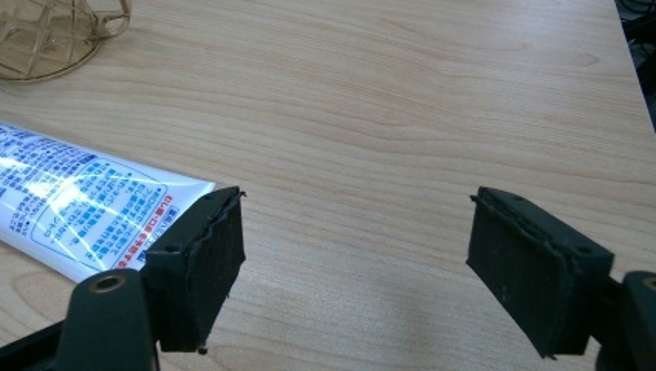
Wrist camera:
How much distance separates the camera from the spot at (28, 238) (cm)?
12.7cm
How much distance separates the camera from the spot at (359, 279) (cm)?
13.6cm
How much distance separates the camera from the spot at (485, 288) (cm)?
13.3cm
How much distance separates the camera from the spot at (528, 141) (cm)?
17.5cm
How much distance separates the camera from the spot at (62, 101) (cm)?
19.1cm
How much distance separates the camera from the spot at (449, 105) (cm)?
18.9cm
